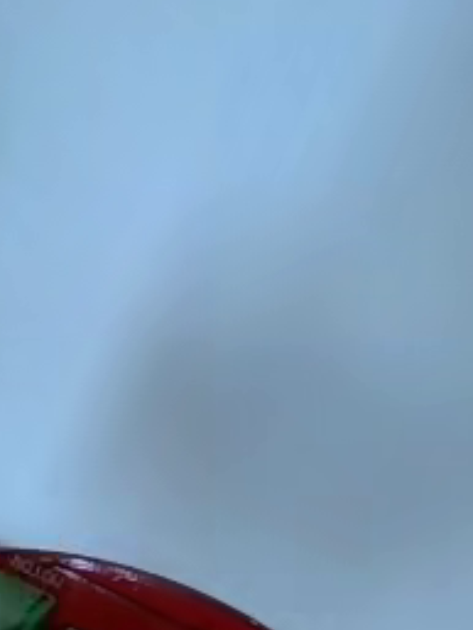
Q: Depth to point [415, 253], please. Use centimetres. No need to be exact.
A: 23
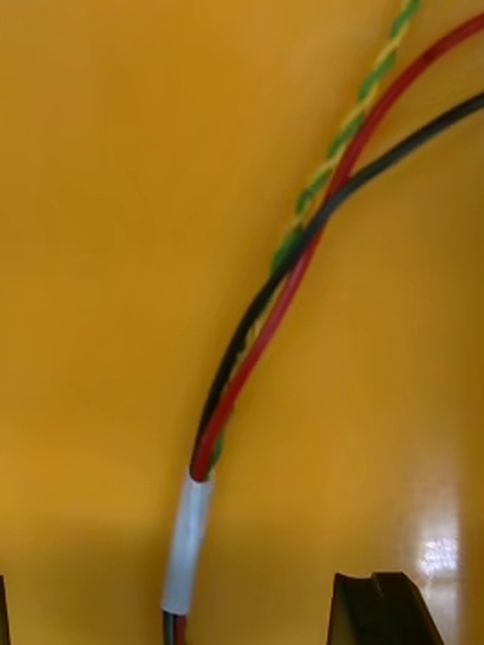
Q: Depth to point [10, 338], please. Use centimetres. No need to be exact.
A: 11
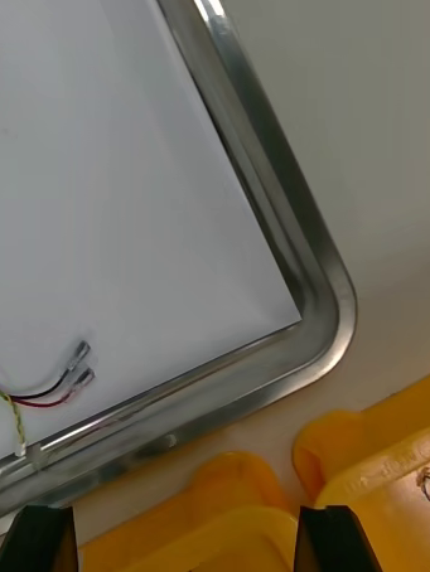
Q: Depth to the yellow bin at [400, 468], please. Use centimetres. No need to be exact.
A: 23
